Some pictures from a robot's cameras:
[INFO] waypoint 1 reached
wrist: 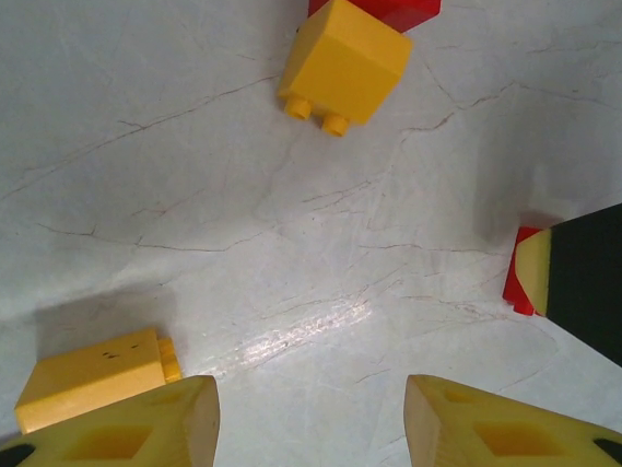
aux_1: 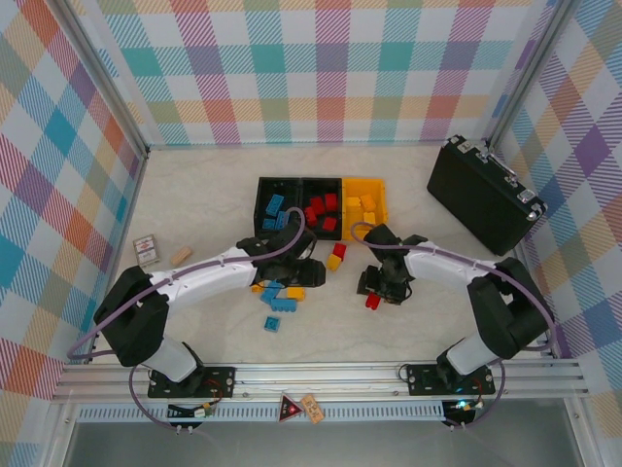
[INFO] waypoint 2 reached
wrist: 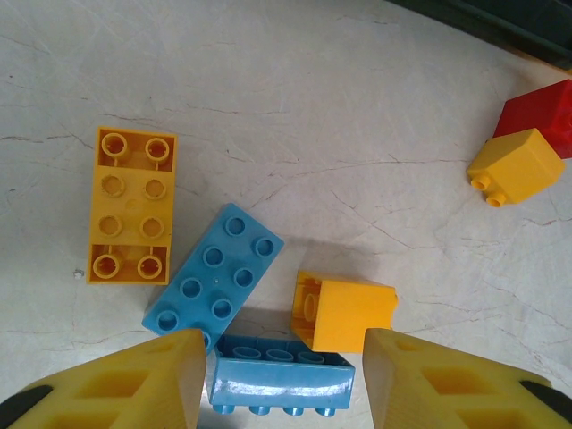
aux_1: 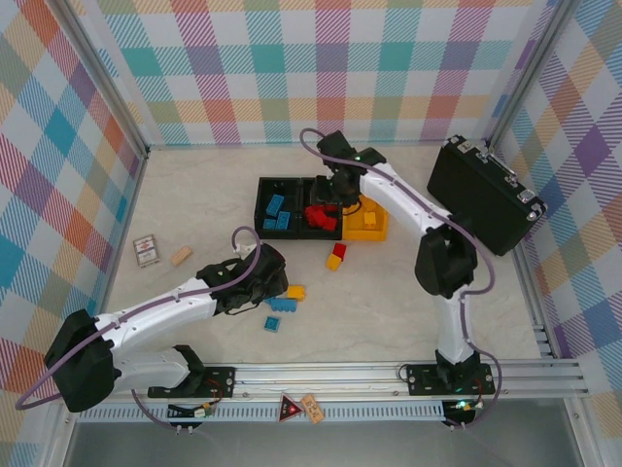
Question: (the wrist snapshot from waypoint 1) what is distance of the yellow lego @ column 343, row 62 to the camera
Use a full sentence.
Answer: In camera coordinates, the yellow lego @ column 343, row 62 has a depth of 14.0 centimeters.

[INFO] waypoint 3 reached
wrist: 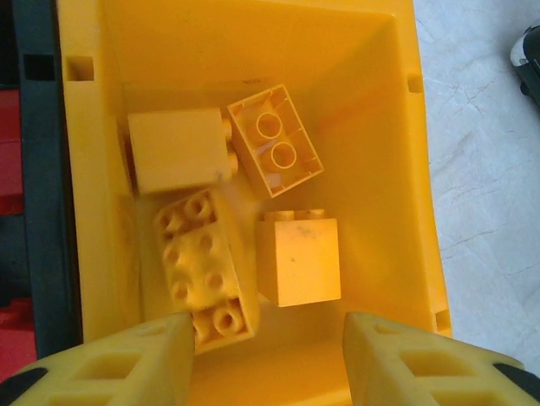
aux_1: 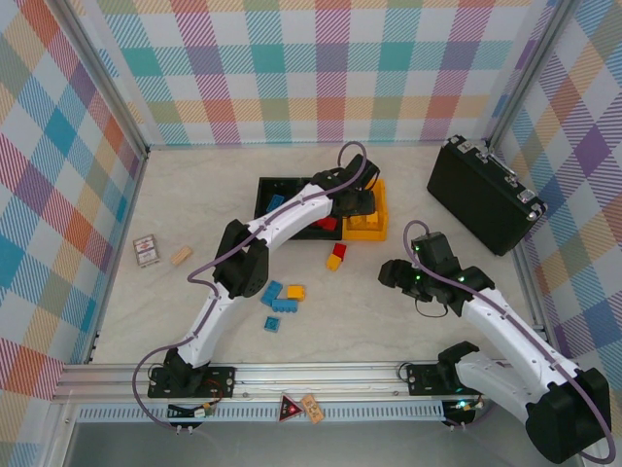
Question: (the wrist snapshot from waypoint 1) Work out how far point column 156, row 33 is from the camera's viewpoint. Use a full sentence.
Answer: Along the camera's viewing axis, point column 156, row 33 is 14.2 centimeters out.

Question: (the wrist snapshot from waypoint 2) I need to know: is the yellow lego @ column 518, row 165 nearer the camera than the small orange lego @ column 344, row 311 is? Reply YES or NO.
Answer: NO

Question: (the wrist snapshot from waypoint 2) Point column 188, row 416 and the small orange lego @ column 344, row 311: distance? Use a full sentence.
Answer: The real-world distance between point column 188, row 416 and the small orange lego @ column 344, row 311 is approximately 9.3 centimeters.

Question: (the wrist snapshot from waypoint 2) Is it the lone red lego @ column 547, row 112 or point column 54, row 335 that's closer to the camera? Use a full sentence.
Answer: Between the lone red lego @ column 547, row 112 and point column 54, row 335, the lens is nearest to point column 54, row 335.

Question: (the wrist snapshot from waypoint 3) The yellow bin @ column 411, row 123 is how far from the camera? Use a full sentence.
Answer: From the look of it, the yellow bin @ column 411, row 123 is 12.7 centimeters from the camera.

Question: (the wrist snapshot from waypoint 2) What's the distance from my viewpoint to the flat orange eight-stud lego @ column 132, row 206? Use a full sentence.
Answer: From the look of it, the flat orange eight-stud lego @ column 132, row 206 is 14.2 centimeters from the camera.

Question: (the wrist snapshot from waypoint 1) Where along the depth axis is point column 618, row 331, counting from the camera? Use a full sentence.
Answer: The camera sees point column 618, row 331 at a depth of 14.4 centimeters.

